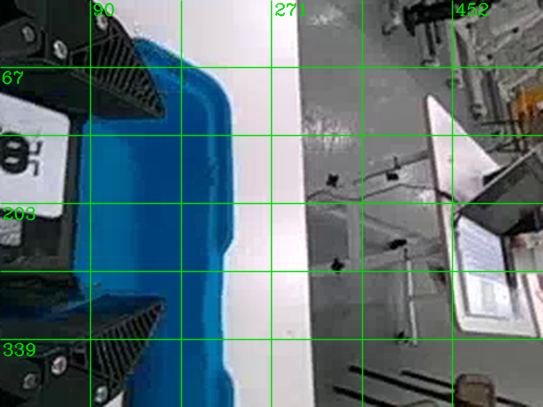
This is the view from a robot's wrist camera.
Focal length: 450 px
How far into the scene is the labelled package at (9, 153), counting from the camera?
Depth: 0.26 metres.
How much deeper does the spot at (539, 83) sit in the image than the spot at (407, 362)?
It's 3.37 metres deeper.
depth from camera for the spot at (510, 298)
Around 1.26 metres.
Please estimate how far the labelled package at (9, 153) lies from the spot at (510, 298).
Somewhere around 1.35 metres.
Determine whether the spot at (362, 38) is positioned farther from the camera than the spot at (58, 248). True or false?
true
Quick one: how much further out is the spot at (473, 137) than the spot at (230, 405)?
It's 3.73 metres farther away.
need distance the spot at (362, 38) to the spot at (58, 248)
The distance is about 2.61 metres.
